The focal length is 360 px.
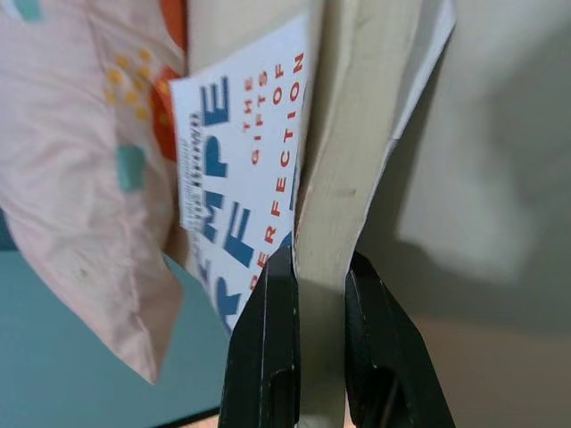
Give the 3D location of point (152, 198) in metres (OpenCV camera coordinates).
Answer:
(-0.118, -0.010, 0.320)

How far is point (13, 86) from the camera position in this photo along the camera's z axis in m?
0.253

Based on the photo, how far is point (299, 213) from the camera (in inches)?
3.21

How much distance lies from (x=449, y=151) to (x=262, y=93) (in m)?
0.083

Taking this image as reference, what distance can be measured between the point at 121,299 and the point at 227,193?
0.197 m

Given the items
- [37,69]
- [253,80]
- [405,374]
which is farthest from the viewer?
[37,69]

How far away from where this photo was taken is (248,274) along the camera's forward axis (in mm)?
166

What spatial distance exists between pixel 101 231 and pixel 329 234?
0.904 ft

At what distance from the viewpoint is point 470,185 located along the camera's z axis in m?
0.087

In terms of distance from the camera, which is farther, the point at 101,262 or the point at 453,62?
the point at 101,262

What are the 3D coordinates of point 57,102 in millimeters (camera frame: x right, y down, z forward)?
(-167, -78, 264)

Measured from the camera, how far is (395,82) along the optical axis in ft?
0.254

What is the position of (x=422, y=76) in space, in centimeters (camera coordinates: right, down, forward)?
(3.2, -3.1, 8.3)

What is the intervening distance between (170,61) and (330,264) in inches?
11.83

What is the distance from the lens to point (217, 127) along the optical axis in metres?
0.198

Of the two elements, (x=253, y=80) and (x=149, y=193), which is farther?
(x=149, y=193)

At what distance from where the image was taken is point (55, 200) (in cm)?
27.9

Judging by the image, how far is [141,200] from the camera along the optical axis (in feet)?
1.023

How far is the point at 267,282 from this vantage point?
80mm

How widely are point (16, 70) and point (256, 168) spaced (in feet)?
0.711

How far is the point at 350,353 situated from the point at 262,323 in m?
0.021

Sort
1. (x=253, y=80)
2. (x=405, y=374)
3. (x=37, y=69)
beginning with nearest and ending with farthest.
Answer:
1. (x=405, y=374)
2. (x=253, y=80)
3. (x=37, y=69)

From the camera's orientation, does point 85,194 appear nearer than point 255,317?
No
